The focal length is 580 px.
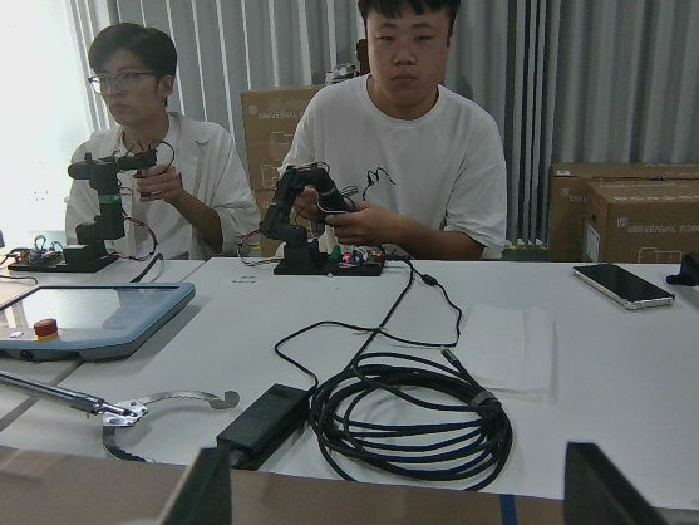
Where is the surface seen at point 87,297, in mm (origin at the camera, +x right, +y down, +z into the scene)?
(-419, 55, 935)

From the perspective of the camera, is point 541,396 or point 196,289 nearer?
point 541,396

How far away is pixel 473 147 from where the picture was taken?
130.9 cm

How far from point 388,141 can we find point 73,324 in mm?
779

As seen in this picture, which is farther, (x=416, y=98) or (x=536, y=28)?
(x=536, y=28)

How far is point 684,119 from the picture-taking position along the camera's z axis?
2980mm

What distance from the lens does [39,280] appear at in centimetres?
110.1

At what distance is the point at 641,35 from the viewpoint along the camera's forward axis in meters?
2.886

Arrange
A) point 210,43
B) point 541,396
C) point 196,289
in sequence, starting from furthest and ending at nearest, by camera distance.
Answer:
point 210,43 → point 196,289 → point 541,396

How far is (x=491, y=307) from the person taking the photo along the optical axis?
88.1 cm

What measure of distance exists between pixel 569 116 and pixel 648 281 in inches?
95.32

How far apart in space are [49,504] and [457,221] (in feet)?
3.544

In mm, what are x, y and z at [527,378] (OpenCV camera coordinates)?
(211, 137, 694)

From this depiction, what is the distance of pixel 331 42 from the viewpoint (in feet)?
10.169

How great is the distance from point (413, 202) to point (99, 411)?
893 millimetres

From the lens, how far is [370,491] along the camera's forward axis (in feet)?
1.412

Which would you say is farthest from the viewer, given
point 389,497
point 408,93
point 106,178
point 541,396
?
point 408,93

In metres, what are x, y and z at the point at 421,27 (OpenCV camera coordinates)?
(0.138, -0.453, 1.113)

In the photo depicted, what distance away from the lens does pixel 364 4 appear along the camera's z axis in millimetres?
1149

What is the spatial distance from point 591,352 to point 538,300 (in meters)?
0.162

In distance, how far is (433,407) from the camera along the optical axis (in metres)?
0.622

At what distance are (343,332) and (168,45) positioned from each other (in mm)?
965

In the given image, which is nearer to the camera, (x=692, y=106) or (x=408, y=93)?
(x=408, y=93)
